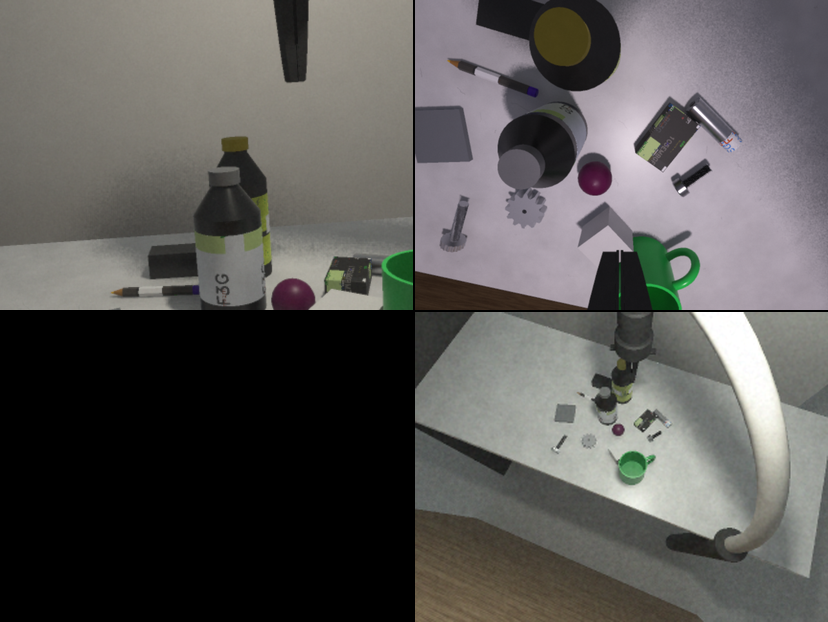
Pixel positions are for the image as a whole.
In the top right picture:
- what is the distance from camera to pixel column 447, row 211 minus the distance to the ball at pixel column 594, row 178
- About 0.054 metres.
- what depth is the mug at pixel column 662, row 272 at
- About 0.313 metres.
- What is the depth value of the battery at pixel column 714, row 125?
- About 0.307 metres.
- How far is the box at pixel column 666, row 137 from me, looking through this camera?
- About 0.311 metres.
